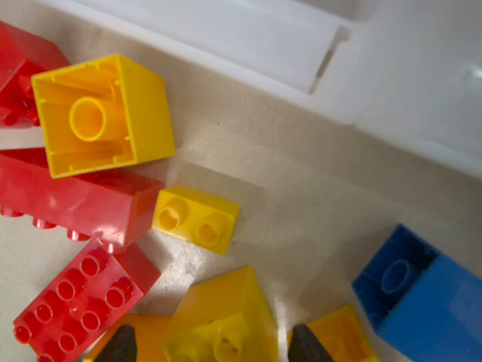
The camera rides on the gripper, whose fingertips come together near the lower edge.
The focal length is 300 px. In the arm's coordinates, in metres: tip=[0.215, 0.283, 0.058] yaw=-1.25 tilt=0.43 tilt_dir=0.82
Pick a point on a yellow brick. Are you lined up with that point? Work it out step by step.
Yellow brick: pixel (219, 344)
Spot straight below the gripper: (216, 328)
Gap right in the image ≈ 0.002 m
Gap up in the image ≈ -0.005 m
Image right, in the arm's axes = (cos(yaw), sin(yaw)) = (cos(-1.25), sin(-1.25)) = (0.315, -0.949)
Image up, in the arm's axes = (-sin(yaw), cos(yaw)) = (0.949, 0.315)
Move = gap right * image right + gap up * image up = 0.002 * (0.315, -0.949) + (-0.005) * (0.949, 0.315) = (-0.004, -0.003) m
Target = tip + move = (0.215, 0.283) + (-0.004, -0.003) = (0.211, 0.280) m
Length of the move = sqrt((-0.004)^2 + (-0.003)^2) = 0.005 m
Lined up (within 0.02 m)? 0.005 < 0.02, so yes
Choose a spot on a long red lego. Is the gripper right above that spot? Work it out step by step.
Long red lego: pixel (100, 285)
Spot straight below the gripper: (216, 328)
Gap right in the image ≈ -0.056 m
Gap up in the image ≈ 0.001 m
Image right, in the arm's axes = (cos(yaw), sin(yaw)) = (cos(-1.25), sin(-1.25)) = (0.315, -0.949)
Image up, in the arm's axes = (-sin(yaw), cos(yaw)) = (0.949, 0.315)
Move = gap right * image right + gap up * image up = -0.056 * (0.315, -0.949) + 0.001 * (0.949, 0.315) = (-0.017, 0.053) m
Target = tip + move = (0.215, 0.283) + (-0.017, 0.053) = (0.198, 0.336) m
Length of the move = sqrt((-0.017)^2 + 0.053^2) = 0.056 m
Lined up (within 0.02 m)? 0.056 >= 0.02, so no
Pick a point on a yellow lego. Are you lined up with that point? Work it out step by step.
Yellow lego: pixel (121, 90)
Spot straight below the gripper: (216, 328)
Gap right in the image ≈ -0.028 m
Gap up in the image ≈ 0.075 m
Image right, in the arm's axes = (cos(yaw), sin(yaw)) = (cos(-1.25), sin(-1.25)) = (0.315, -0.949)
Image up, in the arm's axes = (-sin(yaw), cos(yaw)) = (0.949, 0.315)
Move = gap right * image right + gap up * image up = -0.028 * (0.315, -0.949) + 0.075 * (0.949, 0.315) = (0.062, 0.050) m
Target = tip + move = (0.215, 0.283) + (0.062, 0.050) = (0.277, 0.333) m
Length of the move = sqrt(0.062^2 + 0.050^2) = 0.080 m
Lined up (within 0.02 m)? 0.080 >= 0.02, so no
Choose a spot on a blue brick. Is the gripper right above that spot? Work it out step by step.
Blue brick: pixel (439, 315)
Spot straight below the gripper: (216, 328)
Gap right in the image ≈ 0.071 m
Gap up in the image ≈ 0.009 m
Image right, in the arm's axes = (cos(yaw), sin(yaw)) = (cos(-1.25), sin(-1.25)) = (0.315, -0.949)
Image up, in the arm's axes = (-sin(yaw), cos(yaw)) = (0.949, 0.315)
Move = gap right * image right + gap up * image up = 0.071 * (0.315, -0.949) + 0.009 * (0.949, 0.315) = (0.031, -0.065) m
Target = tip + move = (0.215, 0.283) + (0.031, -0.065) = (0.246, 0.218) m
Length of the move = sqrt(0.031^2 + (-0.065)^2) = 0.072 m
Lined up (within 0.02 m)? 0.072 >= 0.02, so no
